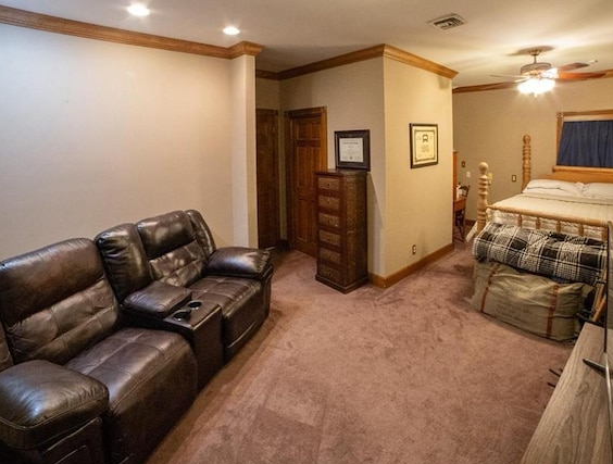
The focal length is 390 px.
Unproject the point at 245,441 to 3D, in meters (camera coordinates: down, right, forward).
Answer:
(1.17, -0.34, 2.19)

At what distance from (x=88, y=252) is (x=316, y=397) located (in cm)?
178

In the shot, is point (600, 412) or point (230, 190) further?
point (230, 190)

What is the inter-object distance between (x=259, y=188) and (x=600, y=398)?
462 cm

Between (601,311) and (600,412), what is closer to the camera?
(600,412)

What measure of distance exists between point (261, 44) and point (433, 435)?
364 centimetres

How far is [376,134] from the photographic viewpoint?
13.7 ft

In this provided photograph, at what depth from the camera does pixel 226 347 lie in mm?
2890

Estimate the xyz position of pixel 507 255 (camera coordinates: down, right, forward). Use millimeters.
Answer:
(226, 1900, 3677)

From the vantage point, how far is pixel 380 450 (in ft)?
6.93

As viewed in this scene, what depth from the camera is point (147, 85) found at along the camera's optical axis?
3611mm

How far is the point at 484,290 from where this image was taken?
145 inches

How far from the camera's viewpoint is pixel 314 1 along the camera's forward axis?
2.71 m

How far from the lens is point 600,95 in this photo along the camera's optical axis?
18.3ft

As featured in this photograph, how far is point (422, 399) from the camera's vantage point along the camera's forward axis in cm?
252

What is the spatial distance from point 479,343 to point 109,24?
3.99 meters

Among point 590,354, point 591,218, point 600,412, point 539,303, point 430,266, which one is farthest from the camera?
point 430,266

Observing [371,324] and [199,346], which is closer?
[199,346]

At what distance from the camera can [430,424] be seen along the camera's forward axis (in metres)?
2.29

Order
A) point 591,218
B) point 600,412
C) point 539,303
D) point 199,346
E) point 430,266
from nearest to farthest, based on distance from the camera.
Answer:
1. point 600,412
2. point 199,346
3. point 539,303
4. point 591,218
5. point 430,266

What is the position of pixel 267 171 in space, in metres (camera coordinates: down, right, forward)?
(-0.88, -0.56, 5.64)

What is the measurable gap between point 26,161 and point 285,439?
108 inches

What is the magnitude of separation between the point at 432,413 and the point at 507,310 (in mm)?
1558
